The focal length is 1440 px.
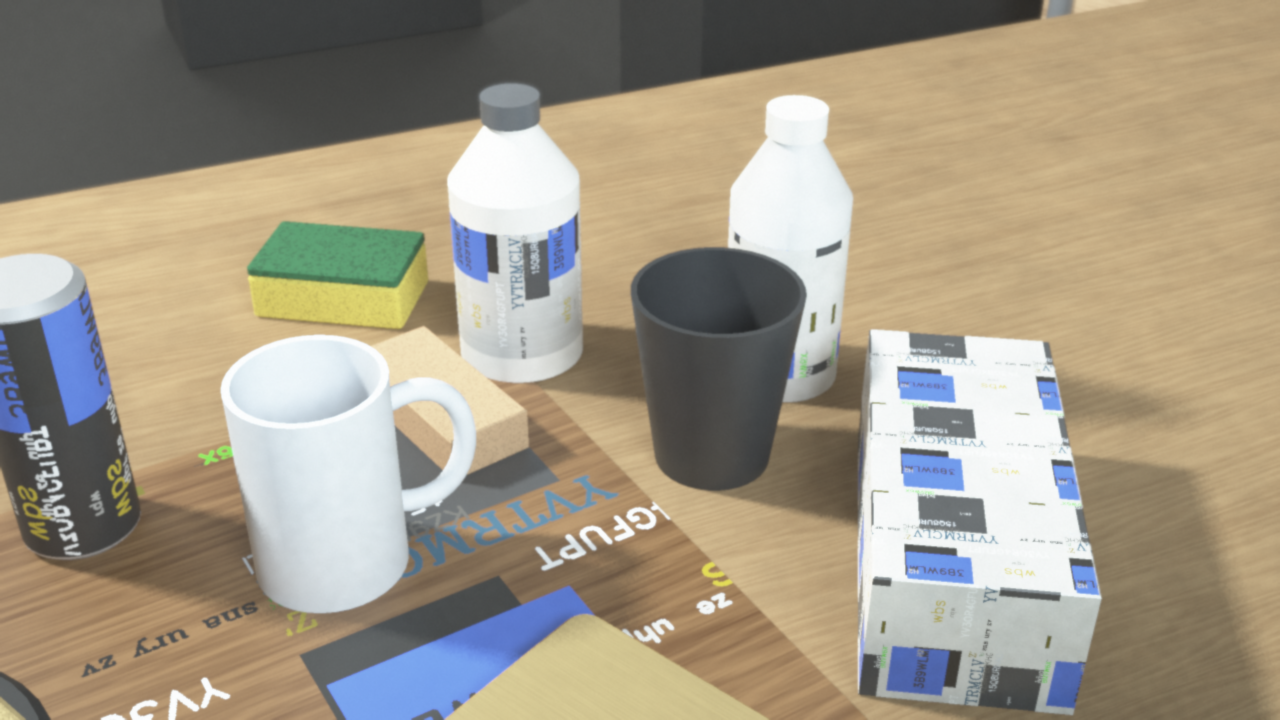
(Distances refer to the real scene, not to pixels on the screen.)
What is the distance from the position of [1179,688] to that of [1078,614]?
0.079 metres

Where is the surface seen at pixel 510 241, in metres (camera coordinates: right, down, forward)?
(-0.065, -0.060, 0.728)

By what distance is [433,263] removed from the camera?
34.91 inches

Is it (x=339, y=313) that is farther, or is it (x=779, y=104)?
(x=339, y=313)

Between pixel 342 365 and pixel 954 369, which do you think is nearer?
pixel 342 365

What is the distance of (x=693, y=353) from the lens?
0.648 metres

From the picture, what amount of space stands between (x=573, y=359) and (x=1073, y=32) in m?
0.648

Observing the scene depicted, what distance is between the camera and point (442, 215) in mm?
939

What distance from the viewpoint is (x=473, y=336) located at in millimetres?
771

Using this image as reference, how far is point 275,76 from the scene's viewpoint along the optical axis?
331.0cm

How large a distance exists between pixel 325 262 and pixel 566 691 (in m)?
0.342

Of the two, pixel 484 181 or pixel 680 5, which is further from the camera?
pixel 680 5

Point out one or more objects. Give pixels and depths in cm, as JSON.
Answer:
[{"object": "can", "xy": [59, 415], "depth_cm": 61.1}]

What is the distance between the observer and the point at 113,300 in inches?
33.42

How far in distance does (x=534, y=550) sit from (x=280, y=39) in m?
2.959

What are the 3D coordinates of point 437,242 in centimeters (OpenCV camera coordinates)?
(-12.7, -7.4, 90.9)

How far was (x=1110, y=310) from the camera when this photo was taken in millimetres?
844

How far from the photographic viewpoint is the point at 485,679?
1.956ft
